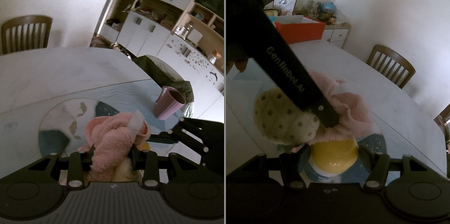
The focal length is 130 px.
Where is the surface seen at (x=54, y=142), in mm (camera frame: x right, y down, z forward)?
(-122, 63, 247)

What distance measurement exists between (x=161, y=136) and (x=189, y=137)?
0.043m

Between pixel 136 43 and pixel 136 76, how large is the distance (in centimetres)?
201.5

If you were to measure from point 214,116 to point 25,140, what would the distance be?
2177mm

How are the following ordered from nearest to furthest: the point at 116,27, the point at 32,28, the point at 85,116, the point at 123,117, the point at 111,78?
the point at 123,117 → the point at 85,116 → the point at 111,78 → the point at 32,28 → the point at 116,27

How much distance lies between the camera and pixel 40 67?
1.221 feet

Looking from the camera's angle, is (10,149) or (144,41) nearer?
(10,149)

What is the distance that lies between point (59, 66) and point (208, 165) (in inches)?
18.78

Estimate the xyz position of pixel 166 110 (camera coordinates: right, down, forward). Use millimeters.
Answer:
(173, -5, 383)

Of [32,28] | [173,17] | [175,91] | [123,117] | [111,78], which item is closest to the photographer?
[123,117]

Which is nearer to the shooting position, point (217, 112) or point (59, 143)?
point (59, 143)

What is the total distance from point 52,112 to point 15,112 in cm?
9.9

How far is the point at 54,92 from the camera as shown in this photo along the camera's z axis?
33.0cm

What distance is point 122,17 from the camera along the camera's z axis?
229.4 cm

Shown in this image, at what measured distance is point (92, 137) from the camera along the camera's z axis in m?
0.127

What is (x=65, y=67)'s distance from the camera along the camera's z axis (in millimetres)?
417

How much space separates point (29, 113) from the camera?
0.261m

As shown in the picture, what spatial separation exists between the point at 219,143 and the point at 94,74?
424mm

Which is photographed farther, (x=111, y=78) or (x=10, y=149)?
(x=111, y=78)

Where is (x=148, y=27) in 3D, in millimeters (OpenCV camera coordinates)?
(647, -1521, 1885)

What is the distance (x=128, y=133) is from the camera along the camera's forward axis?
117 mm

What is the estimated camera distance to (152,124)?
1.294ft

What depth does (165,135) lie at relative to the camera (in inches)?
6.86
